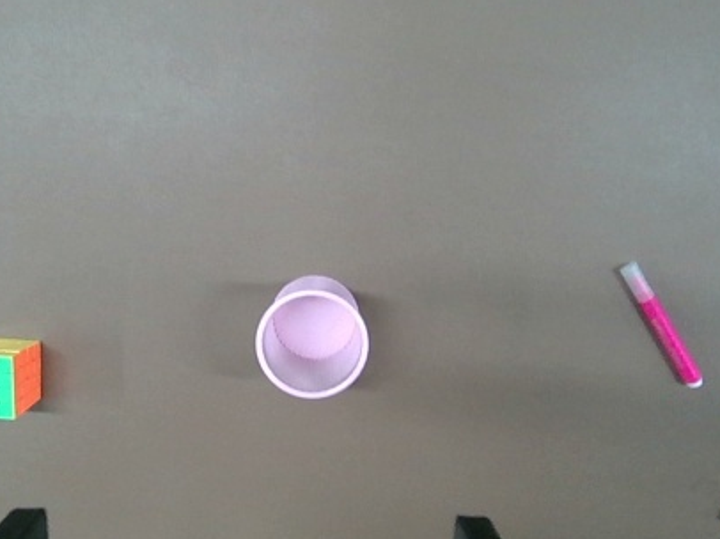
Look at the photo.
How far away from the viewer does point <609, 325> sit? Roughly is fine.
653 mm

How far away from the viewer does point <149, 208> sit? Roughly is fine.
625 mm

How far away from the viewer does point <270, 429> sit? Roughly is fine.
656 mm

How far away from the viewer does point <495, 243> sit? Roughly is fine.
639 mm

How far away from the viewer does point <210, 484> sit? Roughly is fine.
662 mm

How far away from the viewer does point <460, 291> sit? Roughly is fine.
644 mm

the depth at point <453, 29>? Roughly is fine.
613 mm

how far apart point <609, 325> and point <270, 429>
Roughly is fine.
331 mm

